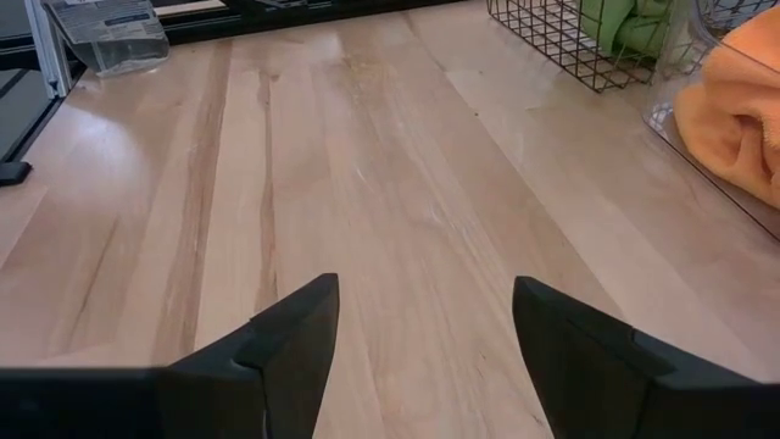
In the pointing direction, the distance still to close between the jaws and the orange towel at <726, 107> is 187 millimeters.
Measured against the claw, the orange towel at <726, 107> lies right.
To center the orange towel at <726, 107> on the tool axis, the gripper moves 221 millimeters right and 34 millimeters up.
